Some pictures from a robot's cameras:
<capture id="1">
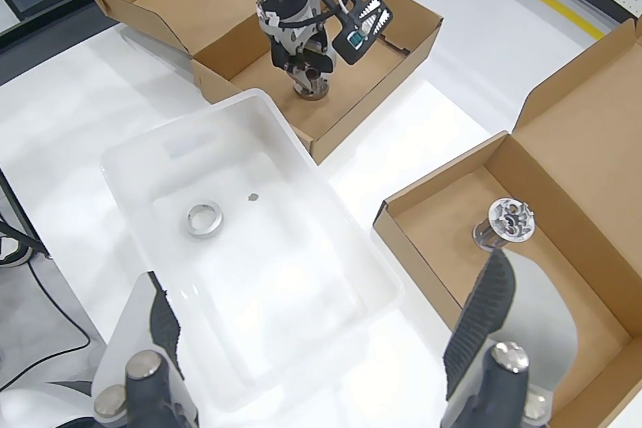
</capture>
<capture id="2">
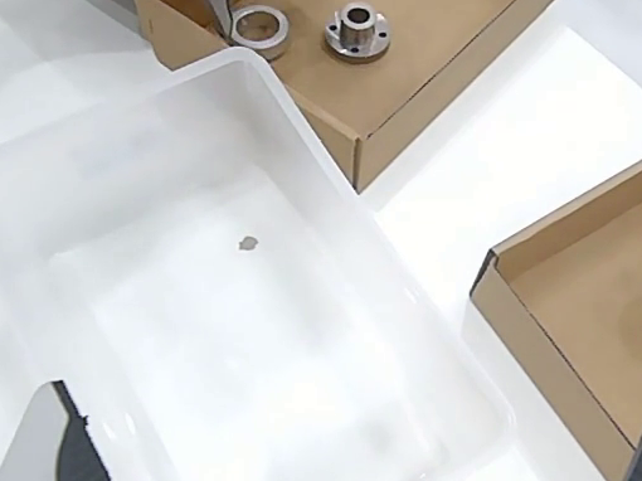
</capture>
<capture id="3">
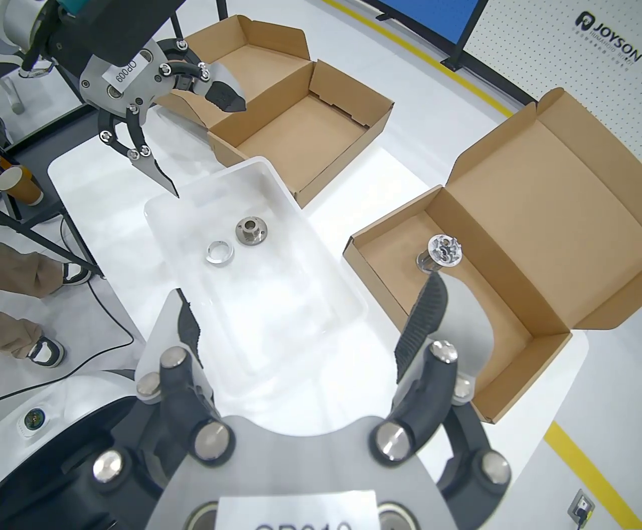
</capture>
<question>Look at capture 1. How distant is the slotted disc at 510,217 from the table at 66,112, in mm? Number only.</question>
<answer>638</answer>
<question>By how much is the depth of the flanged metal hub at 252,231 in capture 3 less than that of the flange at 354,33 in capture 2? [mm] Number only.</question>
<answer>68</answer>
